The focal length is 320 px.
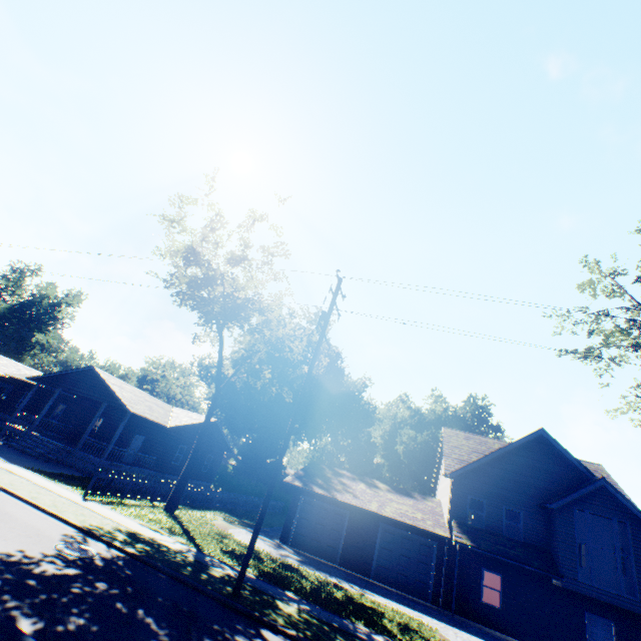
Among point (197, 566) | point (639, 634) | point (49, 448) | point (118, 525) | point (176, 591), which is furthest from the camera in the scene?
point (49, 448)

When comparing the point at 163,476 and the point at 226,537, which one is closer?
the point at 226,537

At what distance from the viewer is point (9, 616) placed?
5.59m

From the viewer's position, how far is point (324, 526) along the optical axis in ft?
69.4

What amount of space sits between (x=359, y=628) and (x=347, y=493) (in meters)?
11.7

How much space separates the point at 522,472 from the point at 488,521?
380cm

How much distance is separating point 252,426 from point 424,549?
31970 millimetres

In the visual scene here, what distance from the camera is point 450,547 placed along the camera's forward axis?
19.2 meters

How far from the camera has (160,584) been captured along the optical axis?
890 centimetres

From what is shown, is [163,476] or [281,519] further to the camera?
[281,519]

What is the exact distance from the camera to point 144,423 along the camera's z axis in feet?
91.2

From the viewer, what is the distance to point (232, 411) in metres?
47.4

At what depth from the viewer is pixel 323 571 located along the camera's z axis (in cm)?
1698

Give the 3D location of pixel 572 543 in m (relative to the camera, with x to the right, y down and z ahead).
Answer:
(13.63, 12.06, 17.34)

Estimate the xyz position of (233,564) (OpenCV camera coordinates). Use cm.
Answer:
(-350, 984, 1294)

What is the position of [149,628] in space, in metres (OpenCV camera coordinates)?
(-3.54, 6.39, 6.65)

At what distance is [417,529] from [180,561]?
14.9 metres

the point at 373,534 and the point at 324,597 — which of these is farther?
the point at 373,534

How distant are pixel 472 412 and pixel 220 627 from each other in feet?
202

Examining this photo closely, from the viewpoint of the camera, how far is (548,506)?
58.5 feet

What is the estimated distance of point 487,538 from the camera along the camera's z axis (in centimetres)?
1866

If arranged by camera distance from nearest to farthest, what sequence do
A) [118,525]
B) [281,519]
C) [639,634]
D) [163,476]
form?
[118,525]
[639,634]
[163,476]
[281,519]

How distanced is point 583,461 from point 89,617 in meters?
30.5
